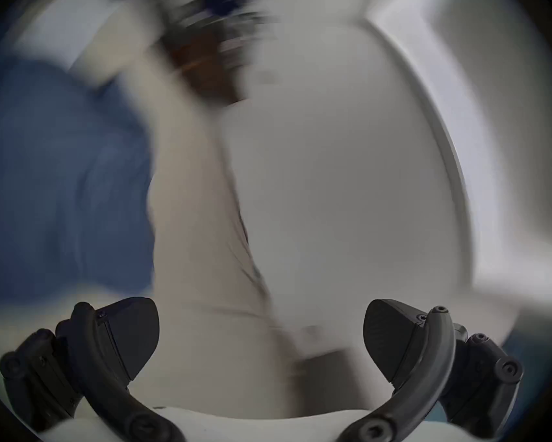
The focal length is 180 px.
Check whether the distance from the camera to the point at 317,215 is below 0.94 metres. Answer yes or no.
No.

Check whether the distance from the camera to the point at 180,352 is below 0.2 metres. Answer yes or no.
No.

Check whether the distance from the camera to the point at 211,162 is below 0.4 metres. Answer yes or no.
No.

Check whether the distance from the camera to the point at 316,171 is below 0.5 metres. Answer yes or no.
No.

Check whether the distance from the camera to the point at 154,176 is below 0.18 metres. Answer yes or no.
No.

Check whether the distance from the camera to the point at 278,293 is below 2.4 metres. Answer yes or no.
Yes.

